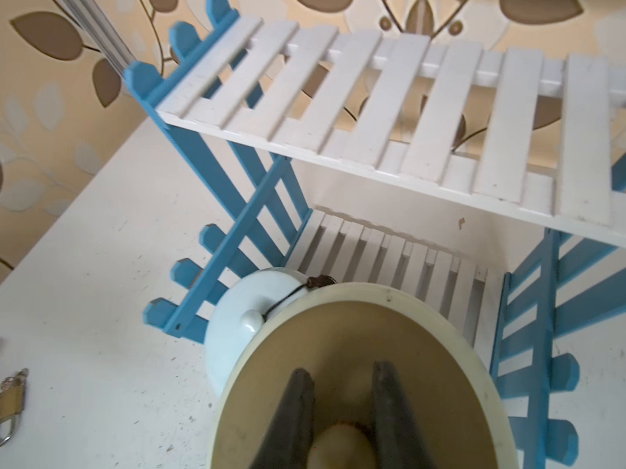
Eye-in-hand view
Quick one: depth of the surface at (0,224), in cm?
56 cm

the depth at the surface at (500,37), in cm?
31 cm

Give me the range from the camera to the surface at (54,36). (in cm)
54 cm

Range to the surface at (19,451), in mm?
393 mm

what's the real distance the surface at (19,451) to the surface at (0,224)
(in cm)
37 cm

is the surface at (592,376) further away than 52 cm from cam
no

